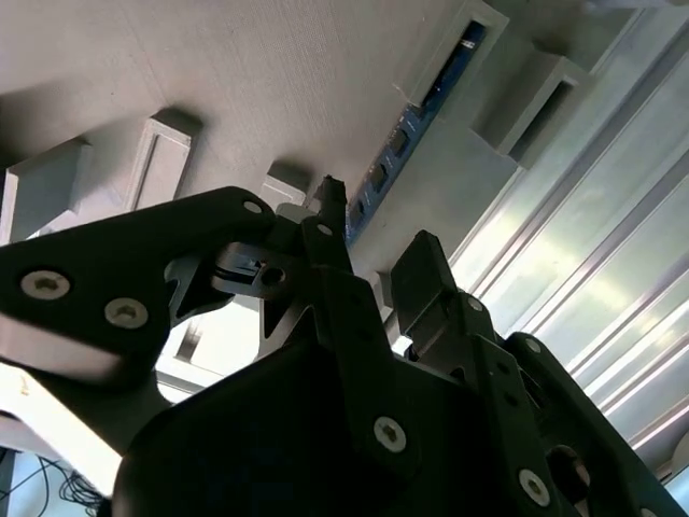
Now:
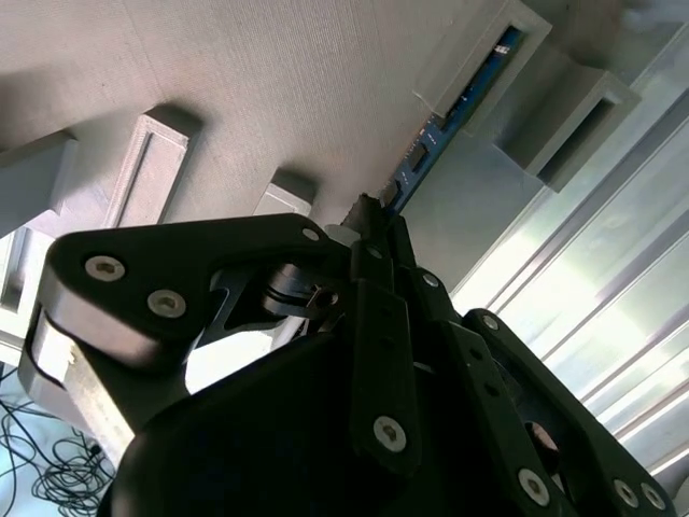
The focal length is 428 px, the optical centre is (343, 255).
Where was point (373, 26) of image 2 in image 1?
[351, 27]
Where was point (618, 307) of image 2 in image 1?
[602, 276]
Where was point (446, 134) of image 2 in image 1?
[423, 121]
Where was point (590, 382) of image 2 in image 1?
[582, 351]
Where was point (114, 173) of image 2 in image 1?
[126, 174]
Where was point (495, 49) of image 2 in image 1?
[462, 43]
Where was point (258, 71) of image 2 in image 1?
[251, 73]
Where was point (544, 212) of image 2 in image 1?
[524, 190]
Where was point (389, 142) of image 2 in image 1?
[373, 132]
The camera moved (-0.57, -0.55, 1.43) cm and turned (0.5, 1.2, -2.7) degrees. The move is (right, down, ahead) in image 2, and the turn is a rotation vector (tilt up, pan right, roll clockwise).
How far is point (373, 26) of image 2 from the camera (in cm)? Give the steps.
Match in image 1: (351, 27)
Lens distortion: small
Corrected for the turn = (351, 27) rotated by (-0.5, -1.2, 2.7) degrees = (353, 32)
Disparity in x = 353 - 373 = -20 px
Pixels from centre = 353 - 343 = 10 px
Depth = (focal length × move right - pixels from centre × move ahead) / disparity = (428 × (-0.57) - 10 × 1.43) / (-20) = (-243.96 - 14.3) / (-20) = -258.26 / (-20) = 12.9 cm
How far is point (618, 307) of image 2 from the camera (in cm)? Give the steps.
Match in image 1: (602, 276)
Lens distortion: small
Corrected for the turn = (602, 276) rotated by (-0.5, -1.2, 2.7) degrees = (589, 291)
Disparity in x = 589 - 618 = -29 px
Pixels from centre = 589 - 343 = 246 px
Depth = (focal length × move right - pixels from centre × move ahead) / disparity = (428 × (-0.57) - 246 × 1.43) / (-29) = (-243.96 - 351.78) / (-29) = -595.74 / (-29) = 20.5 cm
